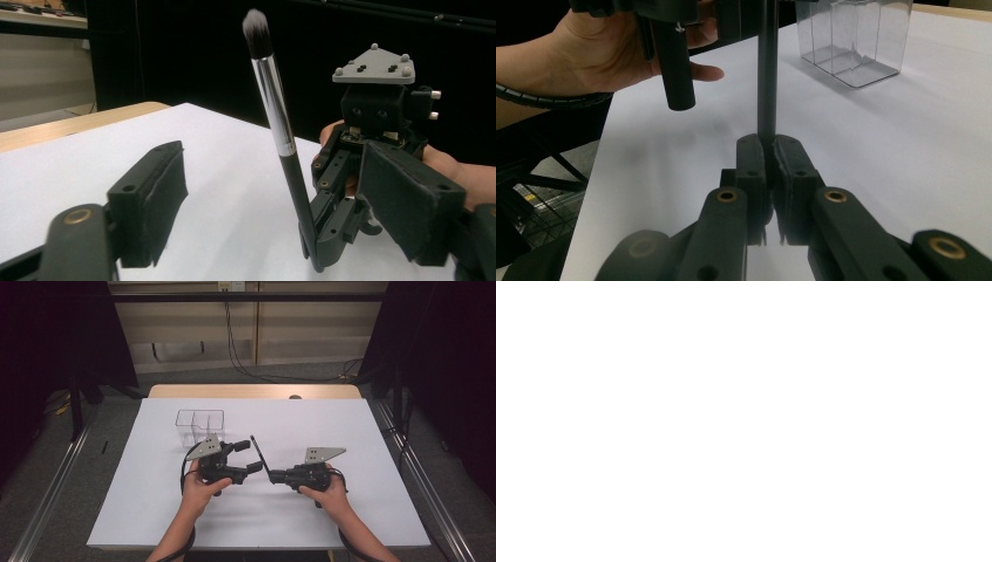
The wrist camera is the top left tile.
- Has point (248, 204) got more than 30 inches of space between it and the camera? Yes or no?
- No
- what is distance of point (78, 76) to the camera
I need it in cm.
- Point (78, 76) sits about 153.2 centimetres away.
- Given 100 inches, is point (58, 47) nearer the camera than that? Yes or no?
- Yes
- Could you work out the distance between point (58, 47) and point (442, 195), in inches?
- roughly 70.5 inches
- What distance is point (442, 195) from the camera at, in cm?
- 6.6 centimetres, roughly.
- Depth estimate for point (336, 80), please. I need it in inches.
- It's roughly 7.7 inches from the lens.
